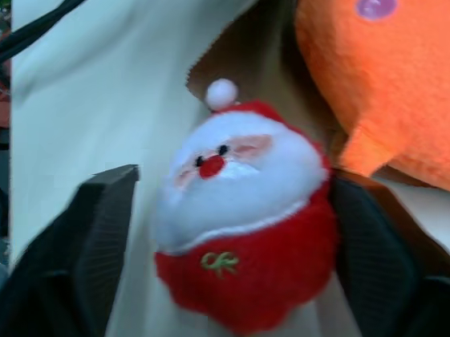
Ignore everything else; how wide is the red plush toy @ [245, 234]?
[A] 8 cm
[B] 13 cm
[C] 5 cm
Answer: C
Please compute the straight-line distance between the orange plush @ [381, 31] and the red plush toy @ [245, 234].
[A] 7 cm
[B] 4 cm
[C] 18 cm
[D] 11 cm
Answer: A
